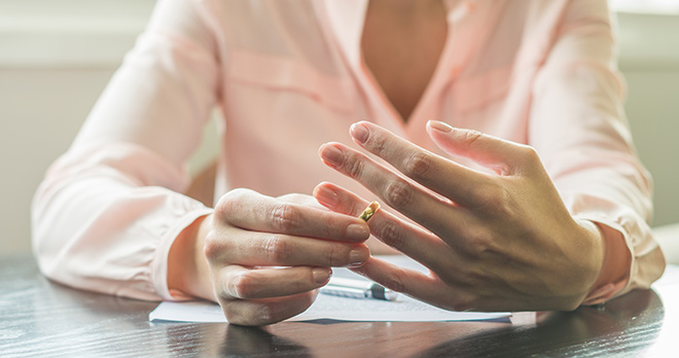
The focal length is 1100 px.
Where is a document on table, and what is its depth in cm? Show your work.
Location: (336, 306)
Endpoints: (151, 312), (506, 312)
Apparent span = 506 − 151 = 355 px
True span ≈ 20.8 cm
Depth = focal length × true span / apparent span = 1100 × 20.8 / 355 = 64.5 cm
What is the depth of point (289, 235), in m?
0.583
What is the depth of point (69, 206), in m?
0.813
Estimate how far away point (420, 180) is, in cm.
55.8
